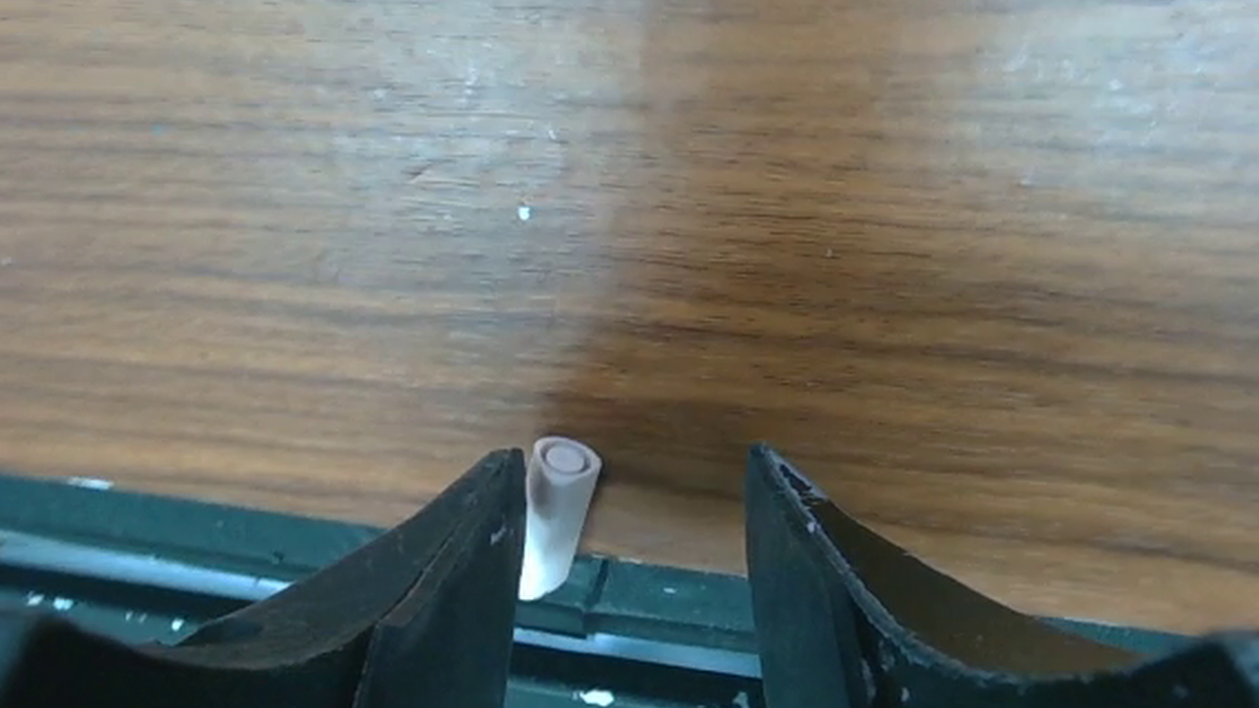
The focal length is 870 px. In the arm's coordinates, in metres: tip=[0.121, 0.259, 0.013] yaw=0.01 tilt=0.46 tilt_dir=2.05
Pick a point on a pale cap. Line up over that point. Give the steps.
Pale cap: pixel (560, 505)
Spot straight below the gripper: (639, 451)
Offset right in the image ≈ -0.013 m
Offset up in the image ≈ -0.009 m
Image right, in the arm's axes = (cos(yaw), sin(yaw)) = (cos(0.01), sin(0.01)) = (1.000, 0.010)
Image up, in the arm's axes = (-sin(yaw), cos(yaw)) = (-0.010, 1.000)
Move = offset right · image right + offset up · image up = -0.013 · (1.000, 0.010) + (-0.009) · (-0.010, 1.000) = (-0.013, -0.009) m
Goal = tip + move = (0.121, 0.259) + (-0.013, -0.009) = (0.108, 0.250) m
Distance to move = √((-0.013)² + (-0.009)²) = 0.016 m
Lined up before the move (within 0.02 m)? 0.016 < 0.02, so yes
